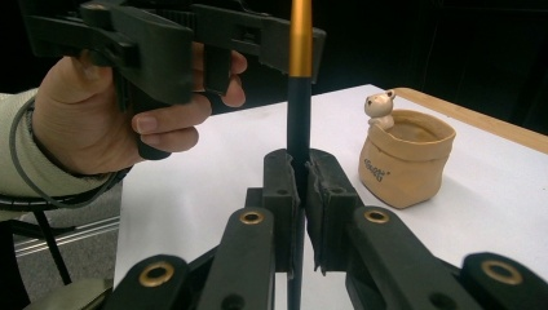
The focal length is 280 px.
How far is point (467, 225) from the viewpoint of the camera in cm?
26.0

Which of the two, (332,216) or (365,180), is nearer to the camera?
(332,216)

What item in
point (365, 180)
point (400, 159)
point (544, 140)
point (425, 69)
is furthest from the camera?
point (425, 69)

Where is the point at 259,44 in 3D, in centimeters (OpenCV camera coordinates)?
(-0.8, -6.0, 15.2)

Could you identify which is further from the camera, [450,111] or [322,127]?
[450,111]

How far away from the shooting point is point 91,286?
0.270 meters

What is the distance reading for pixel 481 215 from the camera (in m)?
0.270

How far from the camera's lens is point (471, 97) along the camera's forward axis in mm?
1372

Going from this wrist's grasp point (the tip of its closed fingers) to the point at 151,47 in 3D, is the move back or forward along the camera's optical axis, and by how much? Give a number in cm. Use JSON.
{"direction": "back", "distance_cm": 2.7}

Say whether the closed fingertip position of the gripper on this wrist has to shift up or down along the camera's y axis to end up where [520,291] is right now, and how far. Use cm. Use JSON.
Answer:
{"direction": "down", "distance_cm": 1.7}

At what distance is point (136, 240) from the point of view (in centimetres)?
26.2

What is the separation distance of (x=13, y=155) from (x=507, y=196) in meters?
0.435

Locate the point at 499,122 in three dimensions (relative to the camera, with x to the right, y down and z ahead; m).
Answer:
(0.387, -0.056, 0.477)

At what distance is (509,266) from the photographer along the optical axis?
0.174 ft

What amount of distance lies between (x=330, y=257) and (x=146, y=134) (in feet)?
0.501

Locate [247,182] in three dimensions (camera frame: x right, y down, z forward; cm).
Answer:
(-3.0, 3.3, 33.1)

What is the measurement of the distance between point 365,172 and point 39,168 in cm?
28.4

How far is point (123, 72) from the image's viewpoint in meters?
0.106

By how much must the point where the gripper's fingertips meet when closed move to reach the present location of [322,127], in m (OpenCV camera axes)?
(0.069, -0.050, 0.336)

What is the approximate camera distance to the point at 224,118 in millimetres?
497

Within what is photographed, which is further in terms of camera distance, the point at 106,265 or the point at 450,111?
the point at 106,265

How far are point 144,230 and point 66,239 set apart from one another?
103.6 centimetres

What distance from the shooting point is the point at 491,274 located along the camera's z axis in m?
0.052

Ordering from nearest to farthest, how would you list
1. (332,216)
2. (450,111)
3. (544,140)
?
(332,216)
(544,140)
(450,111)

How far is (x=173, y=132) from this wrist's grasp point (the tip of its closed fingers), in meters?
0.116

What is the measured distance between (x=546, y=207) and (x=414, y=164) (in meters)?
0.148

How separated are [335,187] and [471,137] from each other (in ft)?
1.389
